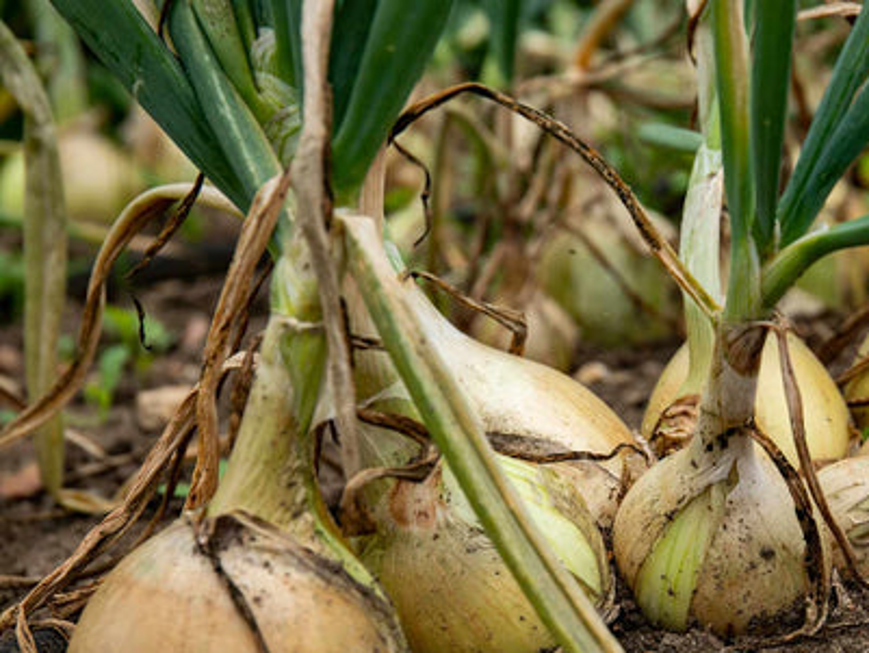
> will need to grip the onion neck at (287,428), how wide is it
17 mm
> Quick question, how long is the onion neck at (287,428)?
66 mm
